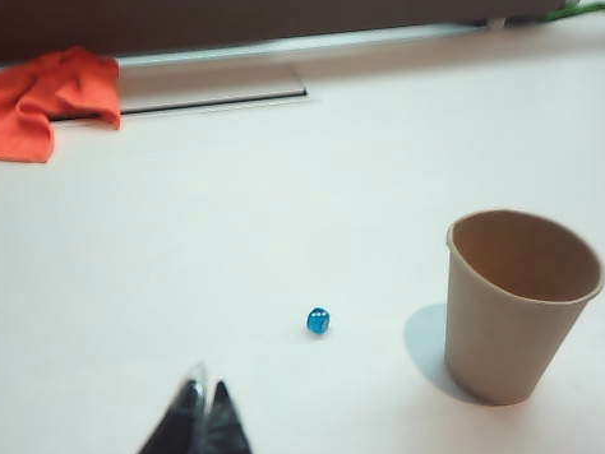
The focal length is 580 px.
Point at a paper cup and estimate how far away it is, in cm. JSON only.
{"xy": [517, 305], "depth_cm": 27.8}
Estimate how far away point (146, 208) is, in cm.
49.4
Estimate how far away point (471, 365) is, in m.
0.33
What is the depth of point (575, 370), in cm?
35.2
